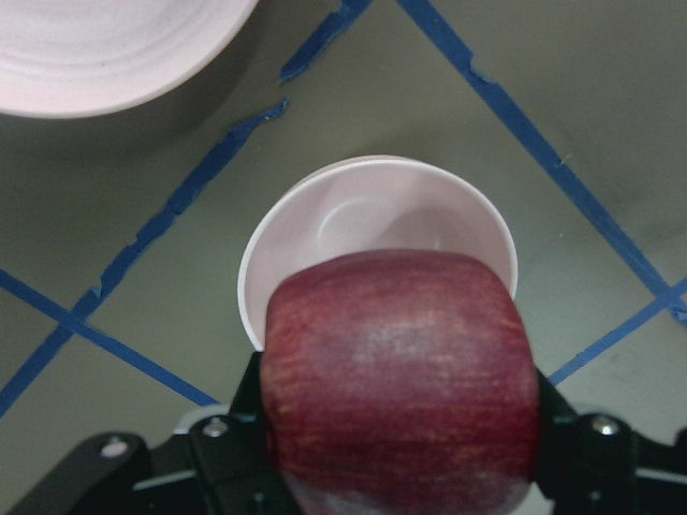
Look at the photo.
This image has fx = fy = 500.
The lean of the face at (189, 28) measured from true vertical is 51 deg.
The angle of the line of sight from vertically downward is 27 deg.
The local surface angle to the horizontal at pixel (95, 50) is 29 deg.
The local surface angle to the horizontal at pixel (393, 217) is 2 deg.
